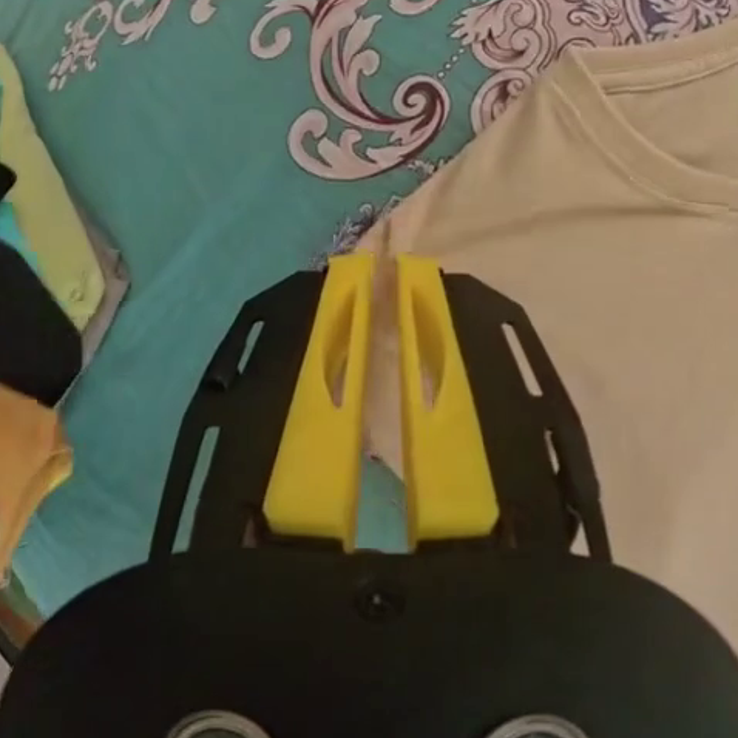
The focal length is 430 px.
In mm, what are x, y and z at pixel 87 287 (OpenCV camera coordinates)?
(-179, -42, 240)

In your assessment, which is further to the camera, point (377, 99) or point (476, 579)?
point (377, 99)

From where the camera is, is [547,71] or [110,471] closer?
[547,71]

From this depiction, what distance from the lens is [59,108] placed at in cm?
25.7

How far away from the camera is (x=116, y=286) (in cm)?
26.0

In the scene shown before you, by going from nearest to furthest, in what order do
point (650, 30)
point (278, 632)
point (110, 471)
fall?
point (278, 632), point (650, 30), point (110, 471)

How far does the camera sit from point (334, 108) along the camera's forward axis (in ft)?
0.683

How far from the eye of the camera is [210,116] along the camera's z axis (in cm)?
22.7

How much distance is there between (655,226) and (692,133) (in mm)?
54

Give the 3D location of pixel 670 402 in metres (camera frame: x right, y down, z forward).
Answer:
(0.153, 0.024, 0.193)

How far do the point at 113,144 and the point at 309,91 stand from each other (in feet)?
0.510

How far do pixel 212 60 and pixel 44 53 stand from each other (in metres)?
0.209

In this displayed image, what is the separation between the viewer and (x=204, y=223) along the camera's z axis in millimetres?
241

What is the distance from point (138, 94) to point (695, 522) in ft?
1.459

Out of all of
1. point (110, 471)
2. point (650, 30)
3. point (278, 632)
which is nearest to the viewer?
point (278, 632)

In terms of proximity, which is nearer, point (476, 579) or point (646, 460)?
point (476, 579)

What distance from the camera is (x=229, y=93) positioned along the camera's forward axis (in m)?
0.221

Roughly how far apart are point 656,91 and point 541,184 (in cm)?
8.3

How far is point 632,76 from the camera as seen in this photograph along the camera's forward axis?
0.162 meters

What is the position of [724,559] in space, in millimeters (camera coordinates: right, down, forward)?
(206, 129, 200)

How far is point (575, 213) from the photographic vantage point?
0.194m

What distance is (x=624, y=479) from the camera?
0.677 feet

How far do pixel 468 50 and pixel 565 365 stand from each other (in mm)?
175
